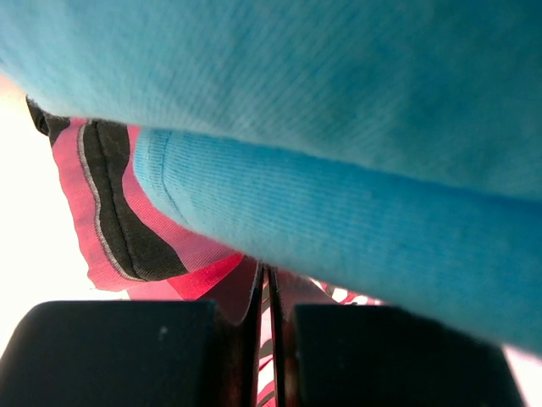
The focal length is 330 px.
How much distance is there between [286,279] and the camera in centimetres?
9.6

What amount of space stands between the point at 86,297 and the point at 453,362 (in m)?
0.26

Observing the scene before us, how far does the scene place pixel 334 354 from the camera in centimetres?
3.2

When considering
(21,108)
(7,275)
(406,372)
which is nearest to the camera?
(406,372)

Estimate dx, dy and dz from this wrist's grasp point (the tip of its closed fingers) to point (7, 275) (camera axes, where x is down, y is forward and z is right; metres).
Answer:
(0.025, 0.054, -0.160)

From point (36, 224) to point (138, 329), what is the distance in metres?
0.21

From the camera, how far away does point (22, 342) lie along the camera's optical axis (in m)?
0.03

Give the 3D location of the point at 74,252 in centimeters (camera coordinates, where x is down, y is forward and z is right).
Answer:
(3.1, 22.0, -13.2)

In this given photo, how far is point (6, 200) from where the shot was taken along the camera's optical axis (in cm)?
18.9

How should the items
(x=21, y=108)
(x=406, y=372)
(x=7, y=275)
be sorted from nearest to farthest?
(x=406, y=372) < (x=21, y=108) < (x=7, y=275)

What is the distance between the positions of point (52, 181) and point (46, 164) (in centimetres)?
1.1

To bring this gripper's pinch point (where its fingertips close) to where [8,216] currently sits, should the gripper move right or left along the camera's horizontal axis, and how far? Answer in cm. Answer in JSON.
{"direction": "left", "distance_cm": 15.1}

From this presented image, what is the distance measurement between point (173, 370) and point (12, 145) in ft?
0.68

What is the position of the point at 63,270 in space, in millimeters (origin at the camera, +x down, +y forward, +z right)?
(44, 220, -139)

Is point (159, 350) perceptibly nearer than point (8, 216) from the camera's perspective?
Yes

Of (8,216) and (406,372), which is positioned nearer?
(406,372)

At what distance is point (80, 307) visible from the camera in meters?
0.04

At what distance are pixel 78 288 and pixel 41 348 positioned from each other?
23.3 centimetres

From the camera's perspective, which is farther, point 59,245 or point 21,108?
point 59,245

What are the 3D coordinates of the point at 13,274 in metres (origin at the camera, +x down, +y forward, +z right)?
(0.043, 0.205, -0.161)

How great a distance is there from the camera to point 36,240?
20.5 centimetres

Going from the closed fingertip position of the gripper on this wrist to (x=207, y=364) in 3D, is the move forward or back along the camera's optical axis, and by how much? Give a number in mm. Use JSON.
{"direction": "back", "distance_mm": 116}

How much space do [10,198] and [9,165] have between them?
0.065 ft

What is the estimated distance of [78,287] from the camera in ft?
0.75

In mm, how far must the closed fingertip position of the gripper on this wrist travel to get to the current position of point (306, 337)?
116

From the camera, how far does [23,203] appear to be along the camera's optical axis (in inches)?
7.63

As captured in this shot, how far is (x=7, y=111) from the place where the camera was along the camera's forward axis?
0.17 meters
